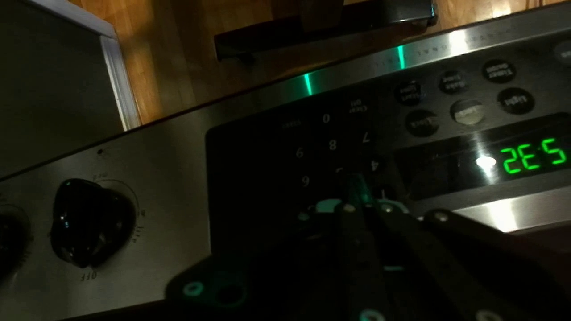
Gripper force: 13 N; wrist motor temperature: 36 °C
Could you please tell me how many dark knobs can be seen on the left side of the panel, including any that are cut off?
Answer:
There are two dark knobs, one of them cut off by the edge.
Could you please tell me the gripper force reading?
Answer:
13 N
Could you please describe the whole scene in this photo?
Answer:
A metallic appliance control panel, like that of a stove, appears upside down, with dark knobs, a black section with numbers and buttons, and a glowing green display. A dark gripper reaches in from the bottom, and a wood-look floor is visible at the top. The lighting is dim, with a few bright reflections on the metal.
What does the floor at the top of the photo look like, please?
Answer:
Brown wood-look flooring
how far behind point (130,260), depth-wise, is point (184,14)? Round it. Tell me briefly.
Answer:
90 centimetres more distance.
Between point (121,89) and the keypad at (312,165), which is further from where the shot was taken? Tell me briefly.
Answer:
The more distant is point (121,89).
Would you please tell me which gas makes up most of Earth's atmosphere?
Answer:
Nitrogen makes up most of Earth's atmosphere.
